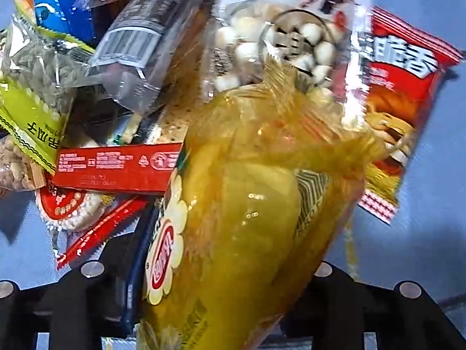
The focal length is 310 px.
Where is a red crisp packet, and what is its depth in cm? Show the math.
Position in the image: (135, 167)
Opposite edges: (116, 146), (116, 193)
Size in pixels = 193 - 146 = 47 px
Actual size: about 2.7 cm
Distance = focal length * actual size / size in pixels = 310 * 2.7 / 47 = 17.8 cm
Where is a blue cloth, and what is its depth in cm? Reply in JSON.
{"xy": [461, 235], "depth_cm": 13.4}
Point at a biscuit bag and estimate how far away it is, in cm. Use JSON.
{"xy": [269, 177], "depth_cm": 5.1}
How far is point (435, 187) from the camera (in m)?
0.15
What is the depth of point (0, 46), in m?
0.23
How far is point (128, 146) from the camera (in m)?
0.17
